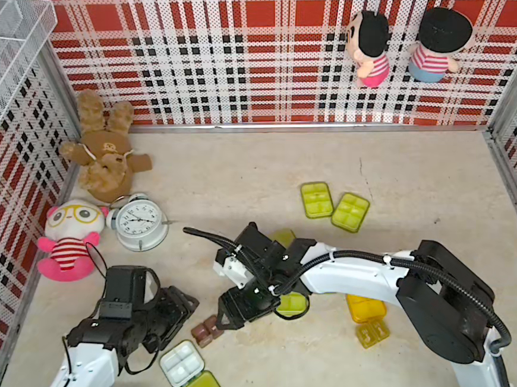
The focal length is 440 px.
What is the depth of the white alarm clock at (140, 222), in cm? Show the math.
Opposite edges: (140, 194), (140, 251)
Physical size ≈ 13.7 cm
Size in the image = 251 - 194 = 57 px
Distance from the camera = focal length · physical size / size in the image = 440 · 13.7 / 57 = 105.8 cm
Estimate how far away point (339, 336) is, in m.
0.87
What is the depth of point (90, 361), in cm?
55.4
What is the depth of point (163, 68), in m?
1.14
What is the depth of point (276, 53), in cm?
111.0
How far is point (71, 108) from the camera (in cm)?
116.3
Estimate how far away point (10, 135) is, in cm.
94.3
